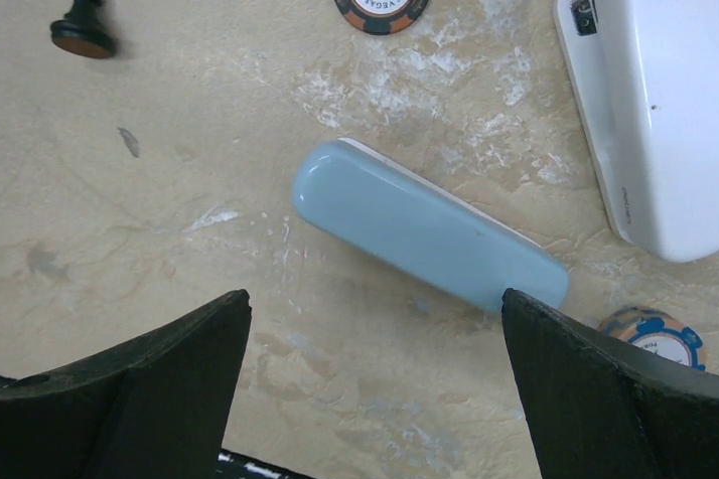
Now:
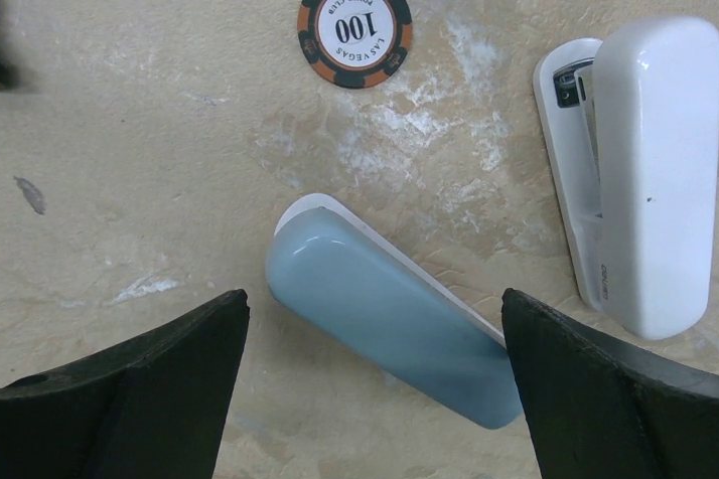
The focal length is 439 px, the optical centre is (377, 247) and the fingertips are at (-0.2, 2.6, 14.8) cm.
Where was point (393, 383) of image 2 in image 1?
[425, 307]
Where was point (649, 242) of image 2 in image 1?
[656, 154]
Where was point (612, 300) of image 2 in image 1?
[634, 223]
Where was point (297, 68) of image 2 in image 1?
[332, 21]
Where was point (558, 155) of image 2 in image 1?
[579, 85]
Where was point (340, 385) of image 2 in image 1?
[377, 311]
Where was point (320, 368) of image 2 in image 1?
[359, 294]
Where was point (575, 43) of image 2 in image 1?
out of view
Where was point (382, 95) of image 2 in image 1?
[407, 38]
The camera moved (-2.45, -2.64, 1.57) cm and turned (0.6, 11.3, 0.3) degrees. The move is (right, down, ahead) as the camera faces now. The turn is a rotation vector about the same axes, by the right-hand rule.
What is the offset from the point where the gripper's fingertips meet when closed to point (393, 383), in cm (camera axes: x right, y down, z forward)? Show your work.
Same point in image 1: (425, 307)
Lens distortion: small
Corrected for the turn = (425, 307) rotated by (-0.6, -11.3, -0.3) degrees = (338, 312)
Shift in y = 312 - 383 = -71 px
Pixels from centre = 312 - 247 = 65 px
Depth = (focal length * move down - pixels from centre * move ahead) / shift = (439 * (-2.64) - 65 * 1.57) / (-71) = (-1158.96 - 102.05) / (-71) = -1261.01 / (-71) = 17.8 cm
Right of the camera = (x - centre x) * depth / focal length = (393 - 377) * 17.8 / 439 = 0.6 cm
Down from the camera = (y - centre y) * depth / focal length = (383 - 247) * 17.8 / 439 = 5.5 cm
From the fingertips = (right, down, depth) - fingertips = (0.6, 5.5, 17.8) - (-0.2, 2.6, 14.8) = (0.8, 2.9, 3.0) cm
If I closed now, would that point be between the fingertips? no
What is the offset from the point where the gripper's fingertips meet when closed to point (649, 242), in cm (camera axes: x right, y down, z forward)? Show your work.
Same point in image 1: (656, 154)
Lens distortion: small
Corrected for the turn = (656, 154) rotated by (-0.6, -11.3, -0.3) degrees = (546, 166)
Shift in x = 546 - 649 = -103 px
Pixels from centre = 546 - 377 = 169 px
Depth = (focal length * move right - pixels from centre * move ahead) / shift = (439 * (-2.45) - 169 * 1.57) / (-103) = (-1075.55 - 265.33) / (-103) = -1340.88 / (-103) = 13.0 cm
Right of the camera = (x - centre x) * depth / focal length = (649 - 377) * 13.0 / 439 = 8.1 cm
Down from the camera = (y - centre y) * depth / focal length = (242 - 247) * 13.0 / 439 = -0.1 cm
From the fingertips = (right, down, depth) - fingertips = (8.1, -0.1, 13.0) - (-0.2, 2.6, 14.8) = (8.3, -2.7, -1.8) cm
If I closed now, would that point be between the fingertips? no
